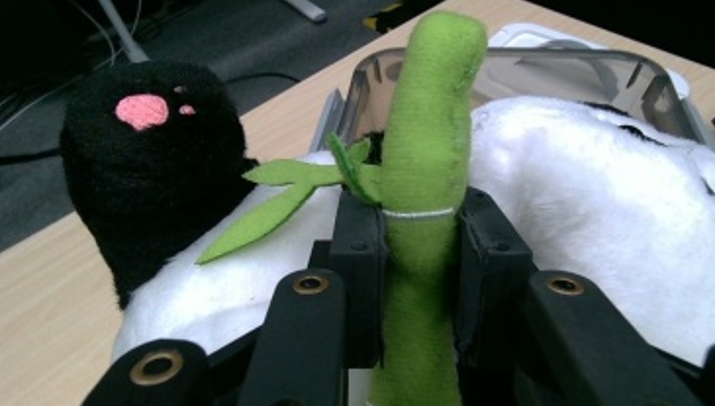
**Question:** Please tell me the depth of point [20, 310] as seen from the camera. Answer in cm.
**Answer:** 40.1 cm

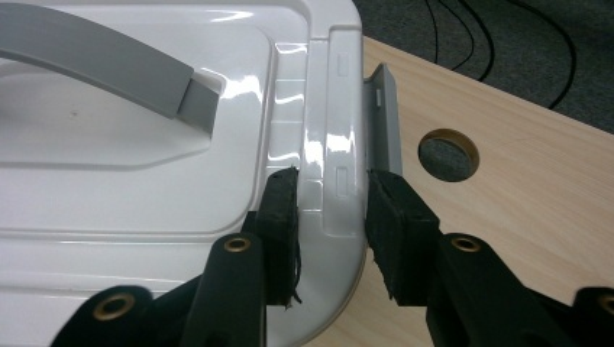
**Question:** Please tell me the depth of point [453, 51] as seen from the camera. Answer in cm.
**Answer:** 111.8 cm

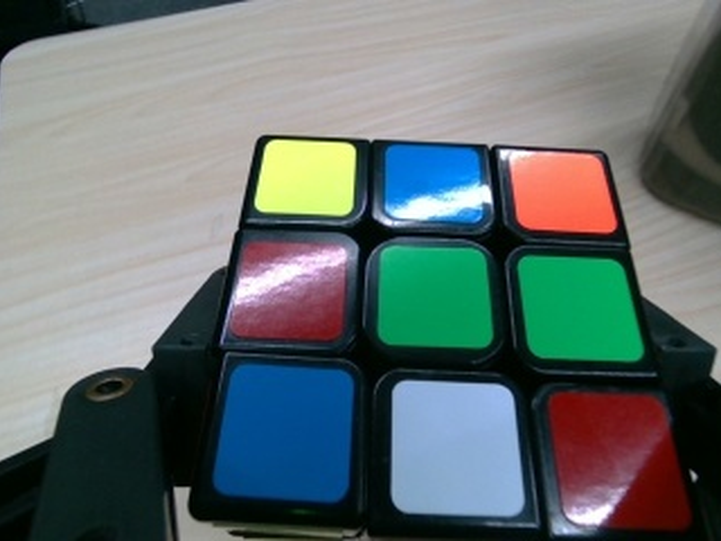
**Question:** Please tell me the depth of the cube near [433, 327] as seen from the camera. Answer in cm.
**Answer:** 6.9 cm

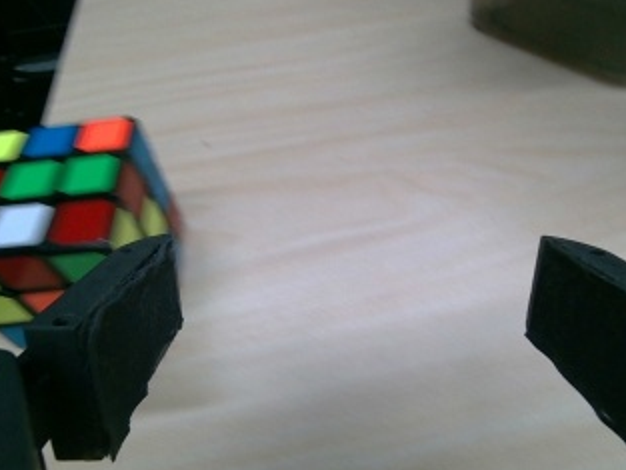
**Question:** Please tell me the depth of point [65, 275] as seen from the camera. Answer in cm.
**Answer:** 12.7 cm

